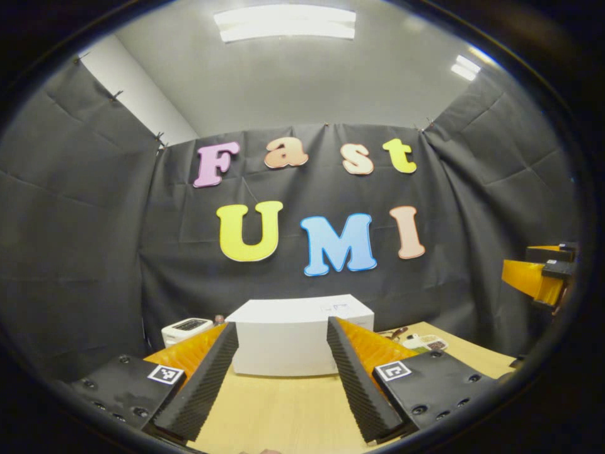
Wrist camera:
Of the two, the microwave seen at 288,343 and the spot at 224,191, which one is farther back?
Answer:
spot at 224,191
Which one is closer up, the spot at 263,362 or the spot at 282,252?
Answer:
spot at 263,362
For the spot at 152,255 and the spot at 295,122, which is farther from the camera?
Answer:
spot at 295,122
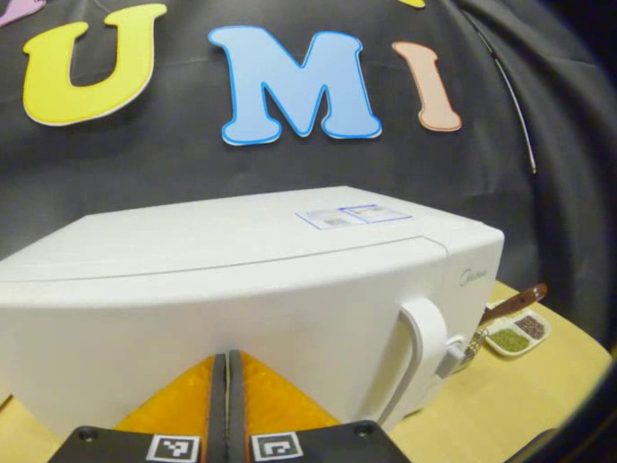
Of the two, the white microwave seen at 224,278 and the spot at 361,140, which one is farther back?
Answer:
spot at 361,140
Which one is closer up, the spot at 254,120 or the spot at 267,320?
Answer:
spot at 267,320
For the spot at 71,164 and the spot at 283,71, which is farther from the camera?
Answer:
spot at 283,71
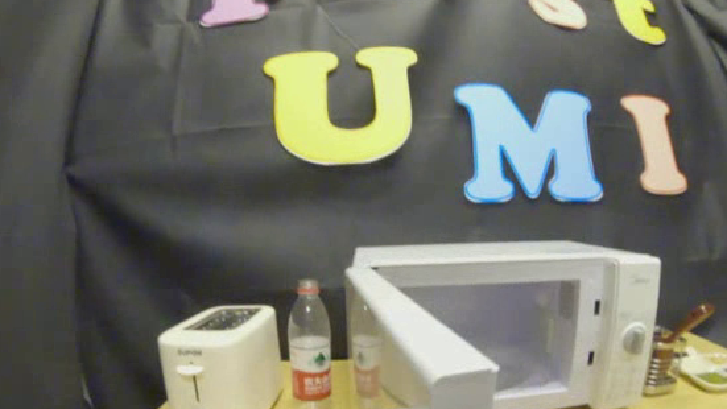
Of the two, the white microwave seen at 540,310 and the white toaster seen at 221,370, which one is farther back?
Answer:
white microwave
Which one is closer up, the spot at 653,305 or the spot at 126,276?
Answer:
spot at 653,305
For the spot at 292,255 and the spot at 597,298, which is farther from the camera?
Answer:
spot at 292,255
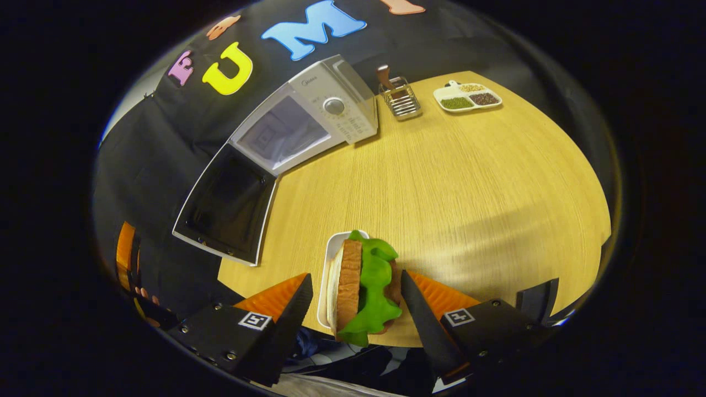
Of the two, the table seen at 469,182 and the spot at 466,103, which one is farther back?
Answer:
spot at 466,103
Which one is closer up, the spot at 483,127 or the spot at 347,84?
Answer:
spot at 483,127
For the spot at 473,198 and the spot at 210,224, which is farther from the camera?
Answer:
spot at 210,224
